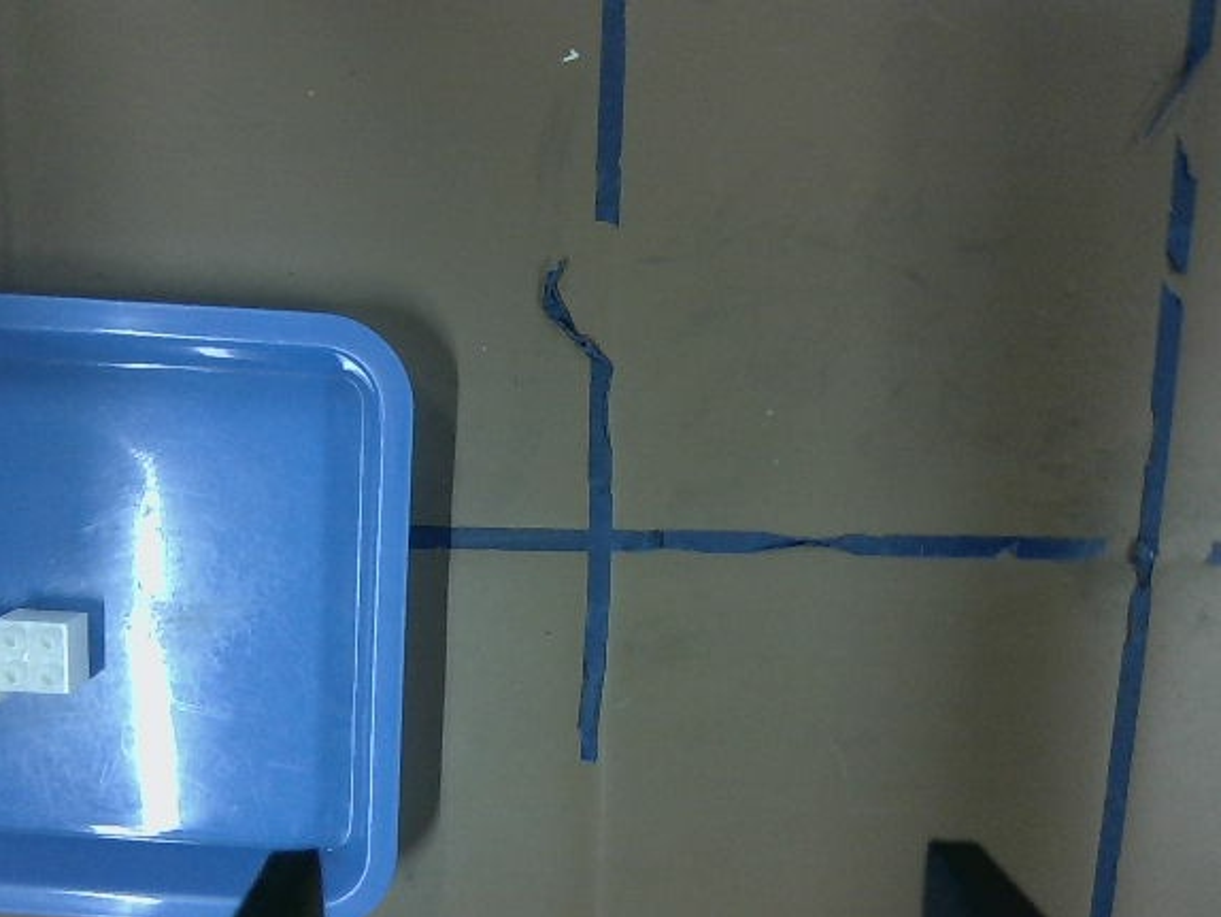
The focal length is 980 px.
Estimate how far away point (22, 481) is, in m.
0.427
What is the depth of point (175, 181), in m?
0.409
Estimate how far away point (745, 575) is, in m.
0.433
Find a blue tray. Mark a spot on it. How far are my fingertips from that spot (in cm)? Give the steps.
Where the fingertips would meet: pixel (620, 873), depth ≈ 16.0 cm
Blue tray: pixel (179, 473), depth ≈ 42.6 cm
Forward = object depth - fingertip depth = 42.6 - 16.0 = 26.6 cm
Right of the fingertips ≈ -17.3 cm
Down from the fingertips ≈ -7.3 cm
Total distance = sqrt(forward^2 + right^2 + down^2) = sqrt(26.6^2 + (-17.3)^2 + (-7.3)^2) = 32.6 cm
